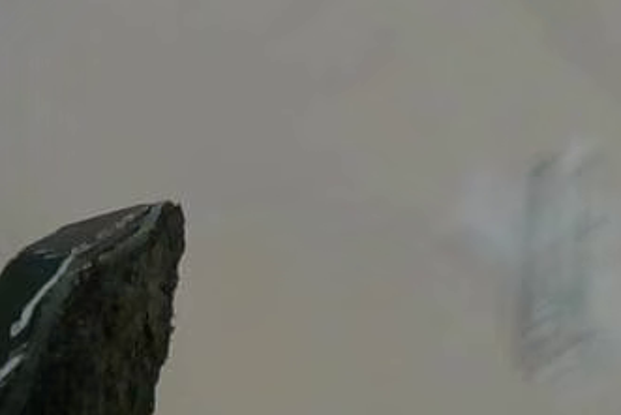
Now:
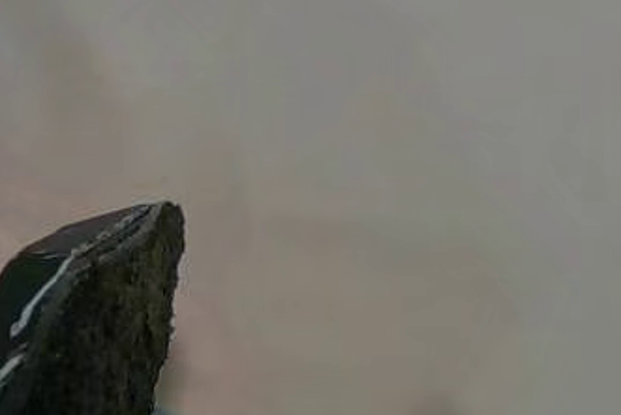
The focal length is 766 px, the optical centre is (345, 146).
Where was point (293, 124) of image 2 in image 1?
hidden
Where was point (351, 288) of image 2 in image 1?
out of view
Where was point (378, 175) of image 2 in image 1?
out of view
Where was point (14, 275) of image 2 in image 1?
on the gripper
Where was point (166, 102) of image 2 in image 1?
out of view
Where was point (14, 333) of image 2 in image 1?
on the gripper
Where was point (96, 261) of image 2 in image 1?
on the gripper
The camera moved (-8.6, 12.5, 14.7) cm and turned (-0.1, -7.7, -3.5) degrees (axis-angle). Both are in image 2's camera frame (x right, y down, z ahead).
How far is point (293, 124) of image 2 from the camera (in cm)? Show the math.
Same point in image 1: hidden, so can't triangulate
Depth ≈ 27.6 cm
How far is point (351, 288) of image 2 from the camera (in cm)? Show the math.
Same point in image 1: out of view, so can't triangulate
Depth ≈ 23.2 cm
